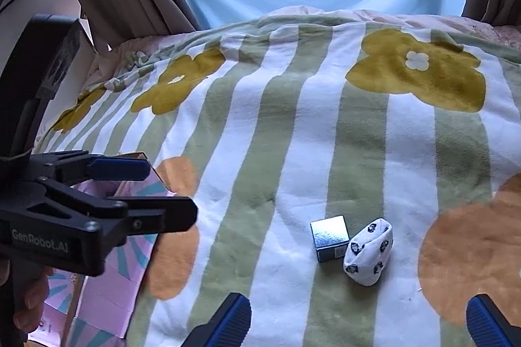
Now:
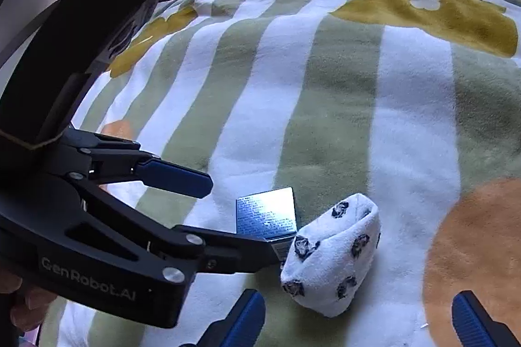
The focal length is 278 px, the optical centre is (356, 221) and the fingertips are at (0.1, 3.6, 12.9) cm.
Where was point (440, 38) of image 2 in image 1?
[428, 103]
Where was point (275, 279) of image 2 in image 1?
[338, 266]
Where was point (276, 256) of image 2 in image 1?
[336, 254]
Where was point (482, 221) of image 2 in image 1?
[451, 230]
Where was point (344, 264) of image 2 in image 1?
[377, 256]
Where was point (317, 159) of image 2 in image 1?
[352, 196]
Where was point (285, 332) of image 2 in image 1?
[343, 296]
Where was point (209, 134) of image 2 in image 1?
[271, 175]
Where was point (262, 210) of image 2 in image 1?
[328, 229]
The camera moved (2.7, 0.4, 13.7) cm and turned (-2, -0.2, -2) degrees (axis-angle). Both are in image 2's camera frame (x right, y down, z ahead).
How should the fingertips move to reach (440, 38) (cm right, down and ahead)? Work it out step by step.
Same point in image 1: (428, 103)
Lens distortion: too large to triangulate
Estimated depth ≈ 22.7 cm
Right of the camera ≈ 8.5 cm
Down from the camera ≈ -18.5 cm
Offset = (right, down, depth) - fingertips = (8.5, -18.5, 22.7) - (0.1, 3.6, 12.9) = (8.4, -22.1, 9.8) cm
Is that point where the fingertips would close? no
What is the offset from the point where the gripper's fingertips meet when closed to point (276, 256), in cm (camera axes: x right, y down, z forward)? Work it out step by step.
Same point in image 1: (336, 254)
Lens distortion: small
Corrected for the turn = (336, 254) rotated by (2, 0.2, 2) degrees = (336, 243)
Disparity in x = 336 - 276 = 60 px
Pixels from centre = 336 - 356 = -20 px
Depth = (focal length * move right - pixels from centre * move ahead) / disparity = (278 * 2.7 - (-20) * 13.7) / 60 = (750.6 - (-274)) / 60 = 1024.6 / 60 = 17.1 cm
Right of the camera ≈ -5.1 cm
Down from the camera ≈ 2.2 cm
Offset = (right, down, depth) - fingertips = (-5.1, 2.2, 17.1) - (0.1, 3.6, 12.9) = (-5.2, -1.4, 4.2) cm
Is that point where the fingertips would close? no
